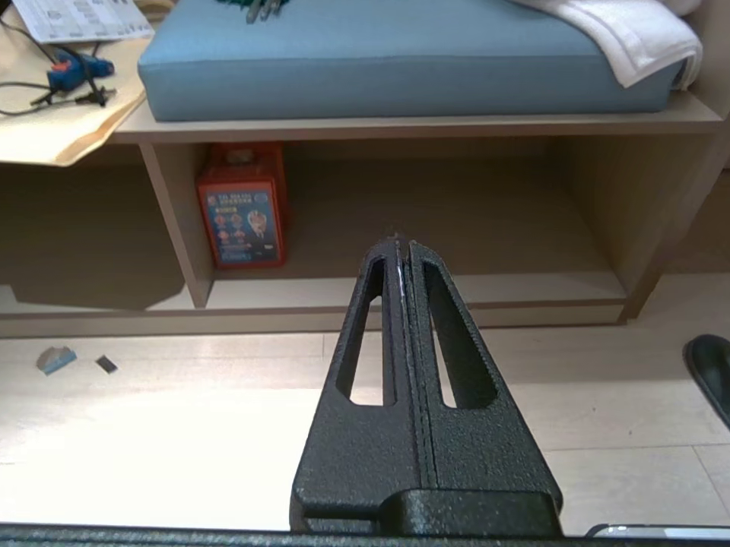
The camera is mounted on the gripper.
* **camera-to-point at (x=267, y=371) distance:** 88 centimeters
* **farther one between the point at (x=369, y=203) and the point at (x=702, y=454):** the point at (x=369, y=203)
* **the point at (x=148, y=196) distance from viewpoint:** 112 centimeters
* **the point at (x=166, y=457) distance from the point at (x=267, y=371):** 21 centimeters
